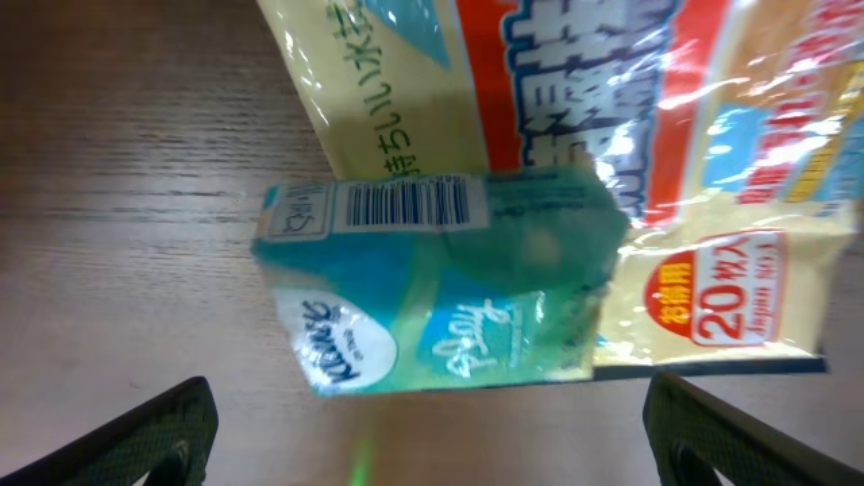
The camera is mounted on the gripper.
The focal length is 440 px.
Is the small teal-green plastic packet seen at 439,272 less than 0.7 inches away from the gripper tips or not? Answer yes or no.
no
